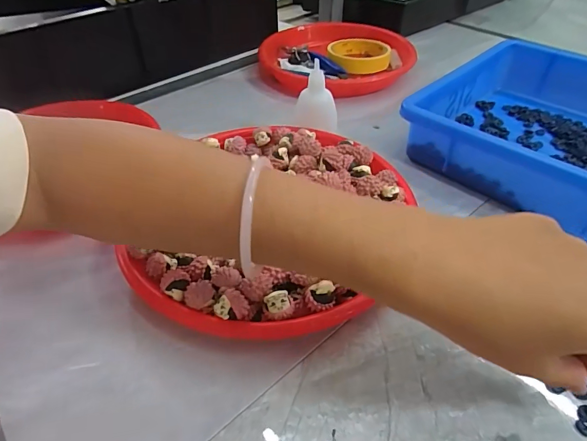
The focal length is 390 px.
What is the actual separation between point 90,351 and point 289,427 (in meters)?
0.139

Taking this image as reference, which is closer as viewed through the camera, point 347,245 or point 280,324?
point 347,245

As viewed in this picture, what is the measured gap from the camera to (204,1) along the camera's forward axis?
1.779 ft

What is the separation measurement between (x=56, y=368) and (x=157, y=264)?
0.291ft

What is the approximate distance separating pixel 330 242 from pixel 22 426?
210mm

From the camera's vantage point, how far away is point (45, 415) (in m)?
0.230

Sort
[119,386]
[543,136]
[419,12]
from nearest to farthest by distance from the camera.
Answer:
[119,386] < [543,136] < [419,12]

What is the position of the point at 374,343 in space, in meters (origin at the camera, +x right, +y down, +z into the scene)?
(0.054, 0.081, 0.260)

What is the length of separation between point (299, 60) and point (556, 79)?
332mm

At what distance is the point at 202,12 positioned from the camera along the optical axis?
56.1cm

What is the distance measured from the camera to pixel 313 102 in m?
0.388

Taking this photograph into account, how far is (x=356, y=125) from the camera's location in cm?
47.9

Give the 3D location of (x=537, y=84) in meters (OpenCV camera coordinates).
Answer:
(0.302, -0.168, 0.490)

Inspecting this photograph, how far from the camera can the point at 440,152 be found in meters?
0.375

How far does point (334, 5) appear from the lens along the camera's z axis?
0.653 meters

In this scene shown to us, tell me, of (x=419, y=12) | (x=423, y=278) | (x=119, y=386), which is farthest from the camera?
(x=419, y=12)

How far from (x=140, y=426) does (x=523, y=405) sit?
22.1cm

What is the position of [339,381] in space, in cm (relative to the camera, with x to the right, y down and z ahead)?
(2.8, 9.9, 24.2)

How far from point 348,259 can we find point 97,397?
182 mm

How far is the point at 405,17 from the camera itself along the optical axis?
0.630 meters

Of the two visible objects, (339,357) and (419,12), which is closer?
(339,357)

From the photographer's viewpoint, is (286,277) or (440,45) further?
(440,45)

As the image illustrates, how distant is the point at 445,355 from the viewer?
25.3 cm
